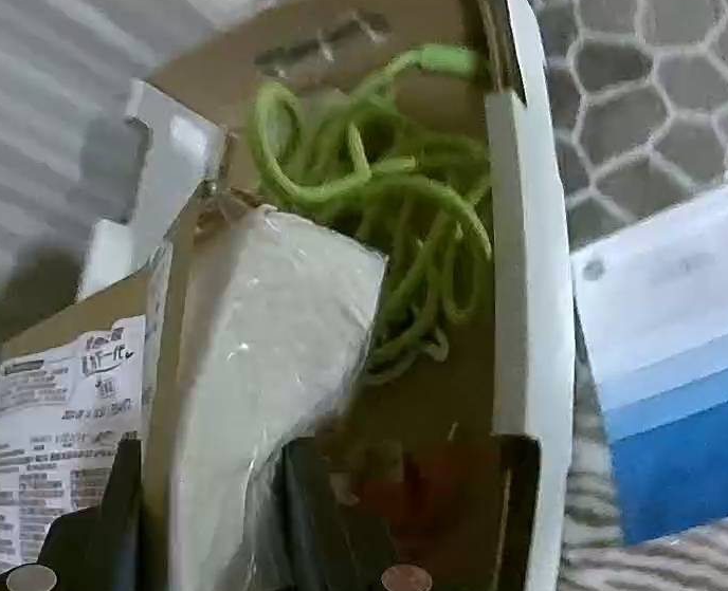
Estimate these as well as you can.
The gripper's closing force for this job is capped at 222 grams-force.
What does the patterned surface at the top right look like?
It is grey with a pattern of pale lines forming rounded, cell-like shapes.
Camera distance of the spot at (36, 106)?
Roughly 40.7 cm.
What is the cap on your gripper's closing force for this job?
My closing force is capped at 222 grams-force.
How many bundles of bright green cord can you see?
Just one
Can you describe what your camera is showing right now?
I see an open cardboard box holding a tangled green cord and a white item in clear plastic, with a printed label to the left and a blue and white item to the right.
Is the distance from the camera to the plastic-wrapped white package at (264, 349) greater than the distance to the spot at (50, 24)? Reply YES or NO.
NO.
